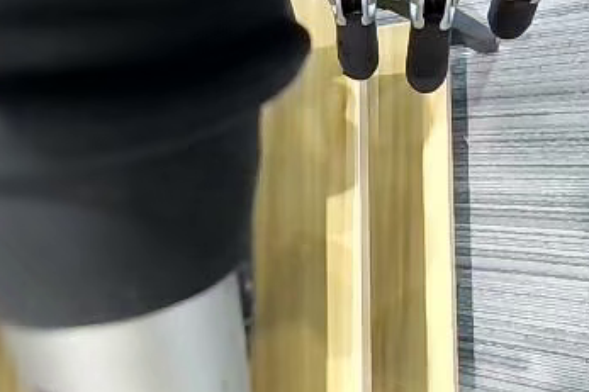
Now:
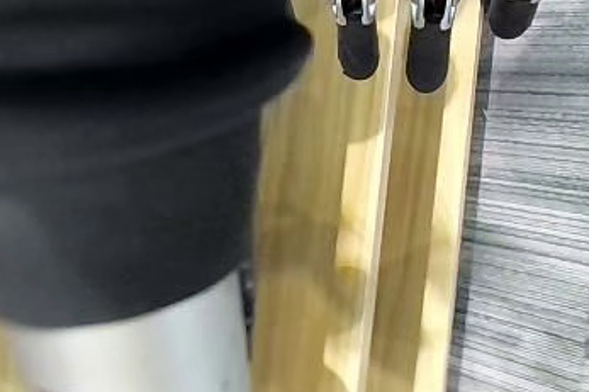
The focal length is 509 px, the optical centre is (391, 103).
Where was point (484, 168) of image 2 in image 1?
[472, 194]
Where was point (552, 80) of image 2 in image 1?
[528, 101]
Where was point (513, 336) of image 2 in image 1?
[522, 360]
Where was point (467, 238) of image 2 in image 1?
[463, 265]
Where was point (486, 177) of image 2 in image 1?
[474, 203]
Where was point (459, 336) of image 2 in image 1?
[468, 365]
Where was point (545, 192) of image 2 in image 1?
[534, 212]
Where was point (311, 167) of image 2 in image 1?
[295, 224]
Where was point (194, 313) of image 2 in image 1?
on the gripper
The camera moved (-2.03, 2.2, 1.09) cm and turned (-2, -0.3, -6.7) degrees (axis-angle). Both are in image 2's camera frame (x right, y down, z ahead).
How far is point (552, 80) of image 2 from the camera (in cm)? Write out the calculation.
In image 1: (528, 101)
Lens distortion: small
Corrected for the turn = (528, 101) rotated by (2, 0.3, 6.7) degrees = (531, 99)
Parallax in x = 531 - 552 = -21 px
Pixels from centre = 531 - 391 = 140 px
Depth = (focal length · move right - pixels from centre · move ahead) / parallax = (509 · (-2.03) - 140 · 1.09) / (-21) = (-1033.27 - 152.6) / (-21) = -1185.87 / (-21) = 56.5 cm
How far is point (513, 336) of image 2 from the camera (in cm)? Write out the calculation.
In image 1: (522, 360)
Lens distortion: small
Corrected for the turn = (522, 360) rotated by (2, 0.3, 6.7) degrees = (493, 352)
Parallax in x = 493 - 513 = -20 px
Pixels from centre = 493 - 391 = 102 px
Depth = (focal length · move right - pixels from centre · move ahead) / parallax = (509 · (-2.03) - 102 · 1.09) / (-20) = (-1033.27 - 111.18) / (-20) = -1144.45 / (-20) = 57.2 cm
